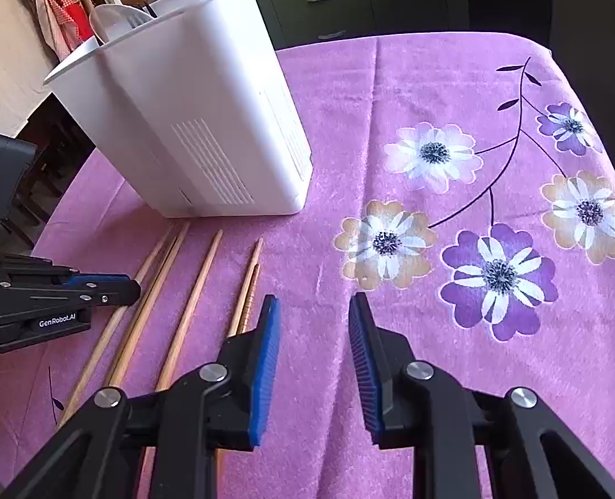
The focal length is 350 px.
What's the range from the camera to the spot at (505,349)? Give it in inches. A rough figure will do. 6 inches
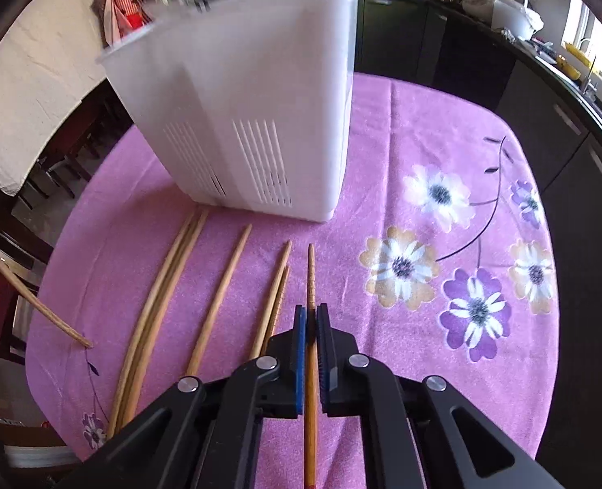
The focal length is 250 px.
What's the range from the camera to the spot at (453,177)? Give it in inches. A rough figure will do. 8 inches
